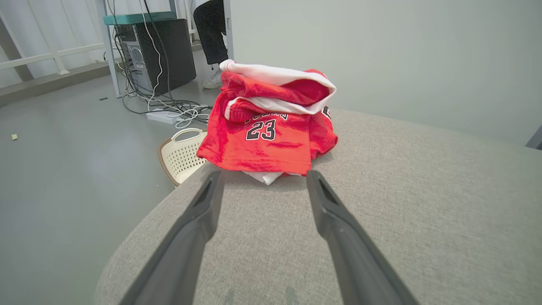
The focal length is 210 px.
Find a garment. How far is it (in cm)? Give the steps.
Position in the image: (269, 131)
Opposite edges: (263, 171), (276, 68)
Size in the image = sqrt((276 - 263)^2 + (171 - 68)^2) = 104 px
Real size: about 11.5 cm
Depth = focal length * real size / size in the image = 210 * 11.5 / 104 = 23.2 cm
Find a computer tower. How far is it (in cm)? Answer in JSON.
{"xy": [140, 53], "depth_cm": 118.9}
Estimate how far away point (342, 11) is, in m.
0.574
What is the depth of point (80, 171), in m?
0.789
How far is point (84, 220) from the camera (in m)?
0.612
